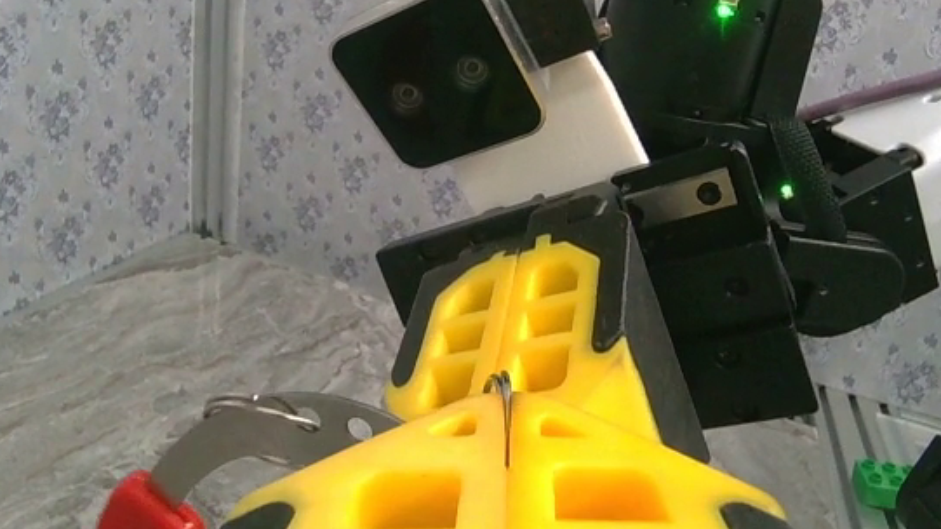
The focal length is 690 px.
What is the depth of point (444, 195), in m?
0.791
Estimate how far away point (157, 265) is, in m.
0.735
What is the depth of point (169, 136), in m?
0.798
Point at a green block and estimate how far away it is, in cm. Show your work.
Location: (877, 481)
Edges: (874, 508), (883, 463)
Size in pixels = √((883 - 874)² + (508 - 463)²) = 46 px
Physical size ≈ 3.6 cm
Distance = focal length · physical size / size in pixels = 690 · 3.6 / 46 = 54.0 cm
